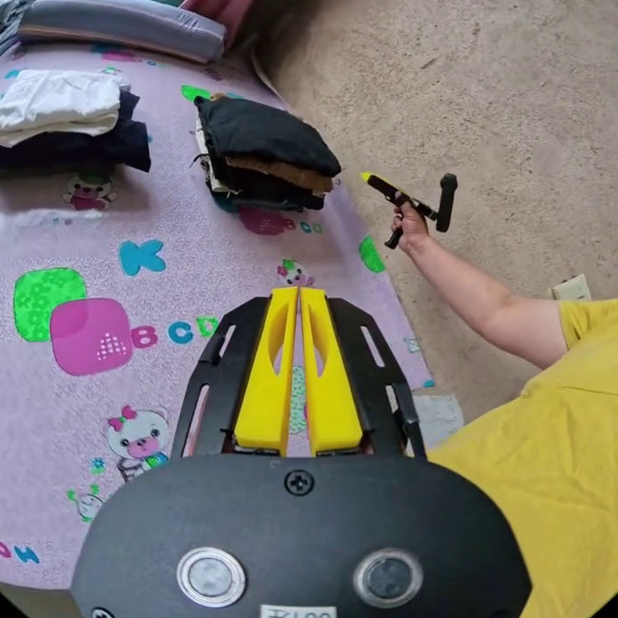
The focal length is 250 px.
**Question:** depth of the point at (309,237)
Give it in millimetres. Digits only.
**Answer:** 642

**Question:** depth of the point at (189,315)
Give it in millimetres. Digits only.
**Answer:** 363

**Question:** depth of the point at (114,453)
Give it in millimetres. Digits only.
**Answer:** 222

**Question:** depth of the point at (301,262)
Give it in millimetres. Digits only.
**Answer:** 585

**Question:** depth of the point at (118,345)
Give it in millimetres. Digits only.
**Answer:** 277

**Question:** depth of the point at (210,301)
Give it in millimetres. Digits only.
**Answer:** 396

